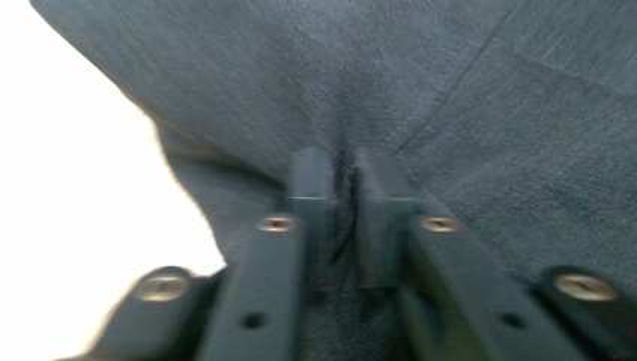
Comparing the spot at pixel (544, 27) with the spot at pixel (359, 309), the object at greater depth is the spot at pixel (544, 27).
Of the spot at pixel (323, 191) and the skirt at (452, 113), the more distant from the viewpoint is the skirt at (452, 113).
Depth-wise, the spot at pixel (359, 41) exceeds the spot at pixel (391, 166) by 3.8 cm.
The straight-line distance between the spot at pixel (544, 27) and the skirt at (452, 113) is 5.4 cm.
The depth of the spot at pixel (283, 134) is 12.6 cm.
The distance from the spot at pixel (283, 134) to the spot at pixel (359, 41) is 5.2 cm.
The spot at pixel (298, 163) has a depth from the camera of 10.2 cm.
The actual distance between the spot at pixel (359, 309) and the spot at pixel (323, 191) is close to 3.6 cm.
